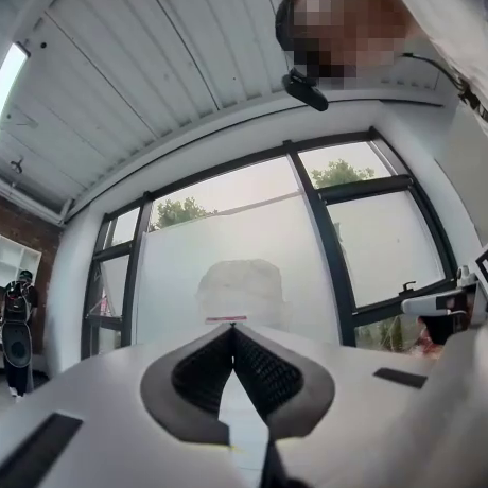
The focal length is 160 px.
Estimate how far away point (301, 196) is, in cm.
113.2
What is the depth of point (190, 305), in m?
1.152
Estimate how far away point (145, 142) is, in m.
1.440
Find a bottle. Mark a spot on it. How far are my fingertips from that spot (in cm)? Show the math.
Where the fingertips would meet: pixel (240, 320), depth: about 11.0 cm
Bottle: pixel (237, 290), depth: about 41.1 cm
Ahead = object depth - fingertip depth = 41.1 - 11.0 = 30.1 cm
Right of the fingertips: about 1.2 cm
Down from the fingertips: about 6.0 cm
Total distance = sqrt(ahead^2 + right^2 + down^2) = sqrt(30.1^2 + 1.2^2 + 6.0^2) = 30.7 cm
